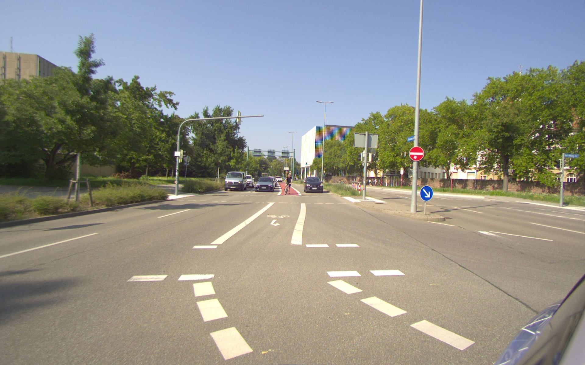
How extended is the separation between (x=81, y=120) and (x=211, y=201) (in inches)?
296

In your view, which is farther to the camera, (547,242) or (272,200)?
(272,200)

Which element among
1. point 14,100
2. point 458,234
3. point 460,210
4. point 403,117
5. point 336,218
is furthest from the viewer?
point 403,117

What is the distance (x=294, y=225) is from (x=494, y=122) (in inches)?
1320

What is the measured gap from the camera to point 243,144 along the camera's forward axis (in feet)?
259

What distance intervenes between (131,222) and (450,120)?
58074 mm

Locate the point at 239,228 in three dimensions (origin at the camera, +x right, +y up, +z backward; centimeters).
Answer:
(-141, -136, -866)

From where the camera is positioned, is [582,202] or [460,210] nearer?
[460,210]

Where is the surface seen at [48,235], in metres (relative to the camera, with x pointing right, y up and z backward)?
(-5.69, -1.30, -7.18)

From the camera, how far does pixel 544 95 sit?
42187 millimetres

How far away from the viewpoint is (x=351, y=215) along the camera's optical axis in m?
11.9

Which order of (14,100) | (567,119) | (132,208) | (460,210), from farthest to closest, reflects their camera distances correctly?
(567,119)
(14,100)
(460,210)
(132,208)

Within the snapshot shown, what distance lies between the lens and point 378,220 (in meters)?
10.7

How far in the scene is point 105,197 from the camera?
13089 millimetres

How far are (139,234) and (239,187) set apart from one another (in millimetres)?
22281

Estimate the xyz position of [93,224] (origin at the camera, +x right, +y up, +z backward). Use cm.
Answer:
(-584, -129, -903)

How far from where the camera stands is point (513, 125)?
31.8 meters

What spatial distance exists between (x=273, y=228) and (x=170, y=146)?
2950 cm

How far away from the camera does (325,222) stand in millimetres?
10143

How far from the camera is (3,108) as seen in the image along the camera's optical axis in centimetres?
1744

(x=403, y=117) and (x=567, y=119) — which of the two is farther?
(x=403, y=117)

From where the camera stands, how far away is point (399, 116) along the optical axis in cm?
6861

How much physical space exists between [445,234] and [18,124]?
71.1 ft
